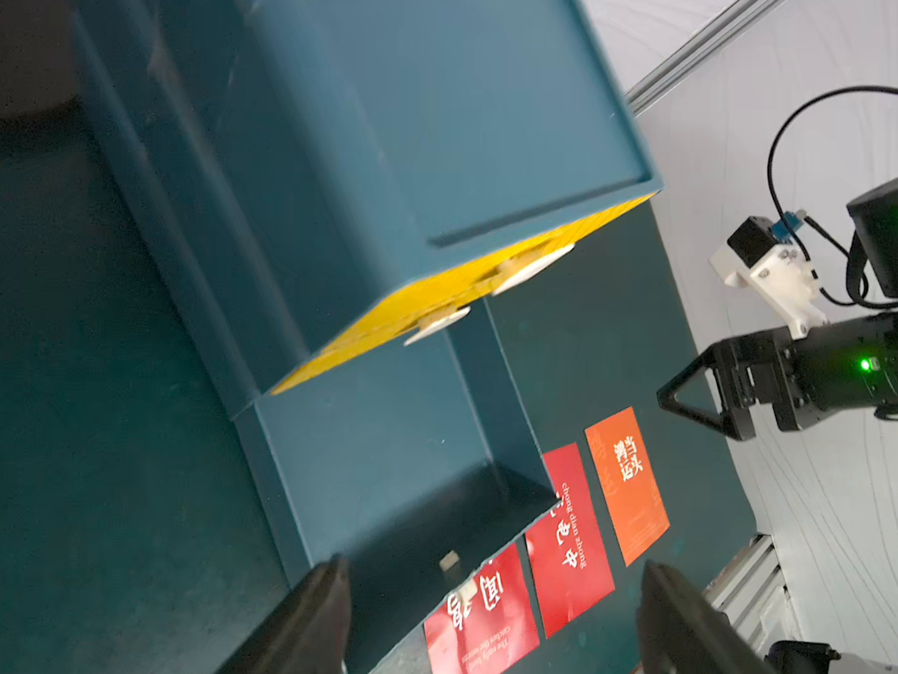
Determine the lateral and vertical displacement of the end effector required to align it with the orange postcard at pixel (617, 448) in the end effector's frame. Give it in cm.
right: 13.8 cm, then down: 24.0 cm
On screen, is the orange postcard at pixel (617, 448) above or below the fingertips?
above
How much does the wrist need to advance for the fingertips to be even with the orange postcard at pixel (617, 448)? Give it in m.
0.334 m
